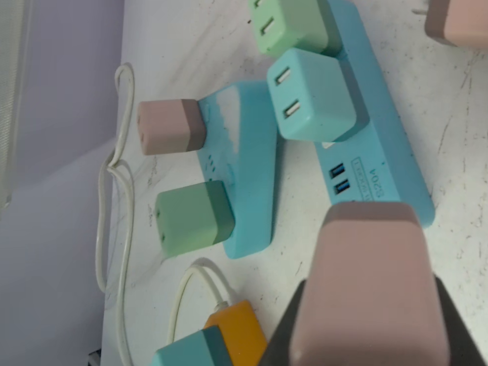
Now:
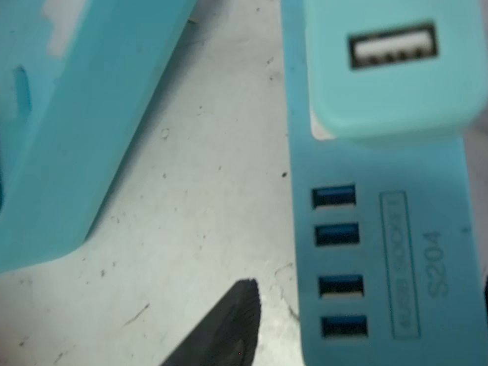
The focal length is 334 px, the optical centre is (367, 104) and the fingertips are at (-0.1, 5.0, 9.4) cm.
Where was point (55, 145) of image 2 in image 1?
[245, 191]
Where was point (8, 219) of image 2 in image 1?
[238, 229]
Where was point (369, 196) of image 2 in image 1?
[348, 164]
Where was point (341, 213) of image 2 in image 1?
[341, 177]
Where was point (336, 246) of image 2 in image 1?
[343, 191]
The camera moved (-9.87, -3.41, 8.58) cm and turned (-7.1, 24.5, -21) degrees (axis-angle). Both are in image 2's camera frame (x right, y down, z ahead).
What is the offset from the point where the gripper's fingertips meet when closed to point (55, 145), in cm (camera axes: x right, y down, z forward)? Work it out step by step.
In image 1: (245, 191)
Lens distortion: small, but non-square pixels can throw off triangulation
Estimated depth ≈ 10.7 cm
Right of the camera = (x - centre x) × depth / focal length = (55 - 367) × 10.7 / 334 = -10.0 cm
Down from the camera = (y - centre y) × depth / focal length = (145 - 104) × 10.7 / 334 = 1.3 cm
Offset = (right, down, depth) - fingertips = (-10.0, 1.3, 10.7) - (-0.1, 5.0, 9.4) = (-9.9, -3.7, 1.3) cm
Would closing now pinch that exact spot? no
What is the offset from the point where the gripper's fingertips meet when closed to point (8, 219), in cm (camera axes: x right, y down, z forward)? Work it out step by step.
In image 1: (238, 229)
Lens distortion: small, but non-square pixels can throw off triangulation
Estimated depth ≈ 10.8 cm
Right of the camera ≈ -11.7 cm
Down from the camera ≈ 3.5 cm
Offset = (right, down, depth) - fingertips = (-11.7, 3.5, 10.8) - (-0.1, 5.0, 9.4) = (-11.6, -1.5, 1.4) cm
Would closing now pinch that exact spot? no
